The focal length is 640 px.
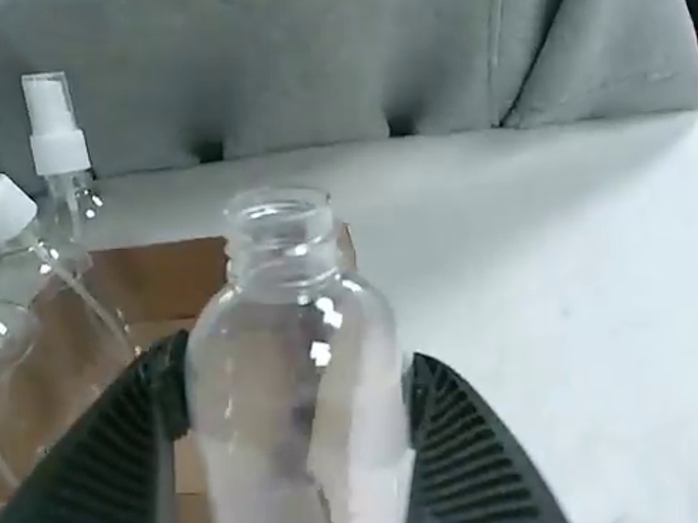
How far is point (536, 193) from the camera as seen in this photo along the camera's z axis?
1.421ft

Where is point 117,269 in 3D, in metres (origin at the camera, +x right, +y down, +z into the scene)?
(-0.126, 0.004, 0.343)

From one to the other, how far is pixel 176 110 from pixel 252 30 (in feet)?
0.33

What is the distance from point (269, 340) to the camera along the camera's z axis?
0.12 m

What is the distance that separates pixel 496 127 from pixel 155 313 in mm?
322

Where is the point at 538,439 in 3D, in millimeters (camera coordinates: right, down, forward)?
(78, 74, 268)

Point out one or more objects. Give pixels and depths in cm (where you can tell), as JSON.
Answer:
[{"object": "clear bottle", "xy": [292, 412]}, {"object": "cardboard box", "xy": [124, 336]}, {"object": "grey sofa", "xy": [324, 29], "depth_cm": 42.6}]

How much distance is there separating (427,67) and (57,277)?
0.31 m

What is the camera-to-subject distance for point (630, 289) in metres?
0.34

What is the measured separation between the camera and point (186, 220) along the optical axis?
486 millimetres

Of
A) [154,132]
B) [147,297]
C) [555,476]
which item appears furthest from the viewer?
[154,132]

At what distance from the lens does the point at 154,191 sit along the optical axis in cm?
54.3

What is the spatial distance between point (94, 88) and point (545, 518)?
46.0cm

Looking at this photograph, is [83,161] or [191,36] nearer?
[83,161]

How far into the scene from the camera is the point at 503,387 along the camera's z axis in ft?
0.97

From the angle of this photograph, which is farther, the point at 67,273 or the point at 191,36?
the point at 191,36

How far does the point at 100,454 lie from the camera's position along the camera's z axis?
0.09m

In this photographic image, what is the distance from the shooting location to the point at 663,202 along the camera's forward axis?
400 millimetres
